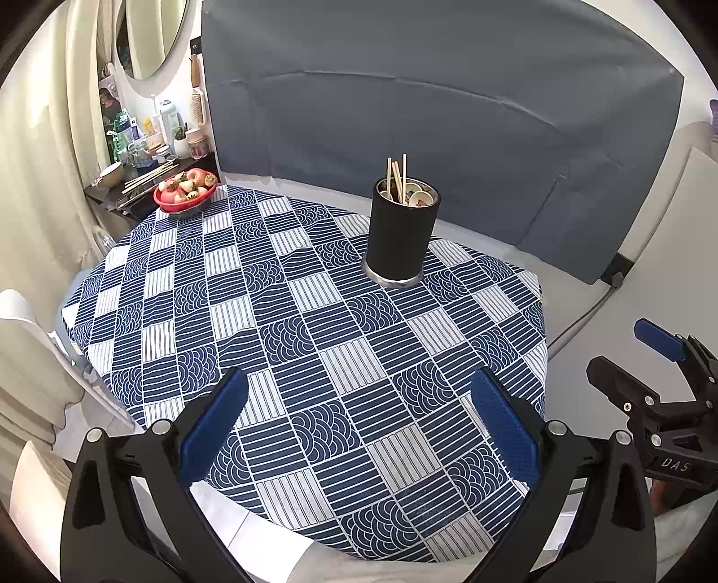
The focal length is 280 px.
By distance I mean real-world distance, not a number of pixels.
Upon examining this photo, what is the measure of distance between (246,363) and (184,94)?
2.790 ft

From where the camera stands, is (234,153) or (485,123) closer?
(485,123)

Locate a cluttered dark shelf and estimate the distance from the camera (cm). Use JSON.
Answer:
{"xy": [134, 179], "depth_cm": 73.8}

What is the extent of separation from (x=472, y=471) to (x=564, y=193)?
575mm

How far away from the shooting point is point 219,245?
0.590 m

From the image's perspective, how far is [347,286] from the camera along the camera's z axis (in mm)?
486

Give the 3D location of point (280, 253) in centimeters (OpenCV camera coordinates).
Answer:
(-16.4, -8.3, 55.9)

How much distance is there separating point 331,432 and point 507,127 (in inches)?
24.19

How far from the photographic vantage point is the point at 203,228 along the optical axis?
0.648 meters

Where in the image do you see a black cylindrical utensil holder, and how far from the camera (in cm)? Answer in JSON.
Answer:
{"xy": [401, 235], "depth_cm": 41.1}

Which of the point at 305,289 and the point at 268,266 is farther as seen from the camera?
the point at 268,266

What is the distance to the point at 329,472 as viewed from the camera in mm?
275

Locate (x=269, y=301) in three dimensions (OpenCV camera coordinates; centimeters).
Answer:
(-15.7, 1.4, 46.6)

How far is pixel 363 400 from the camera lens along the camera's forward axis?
1.120ft

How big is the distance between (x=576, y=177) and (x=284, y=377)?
684mm

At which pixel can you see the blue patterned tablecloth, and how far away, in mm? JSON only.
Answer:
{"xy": [314, 340], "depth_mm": 410}

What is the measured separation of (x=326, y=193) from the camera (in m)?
0.710

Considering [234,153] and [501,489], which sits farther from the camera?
[234,153]

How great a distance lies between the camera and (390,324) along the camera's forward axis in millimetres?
426

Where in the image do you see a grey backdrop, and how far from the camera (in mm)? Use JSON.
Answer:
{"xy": [426, 112], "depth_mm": 472}

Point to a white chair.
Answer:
[13, 305]

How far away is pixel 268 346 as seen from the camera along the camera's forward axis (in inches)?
15.82
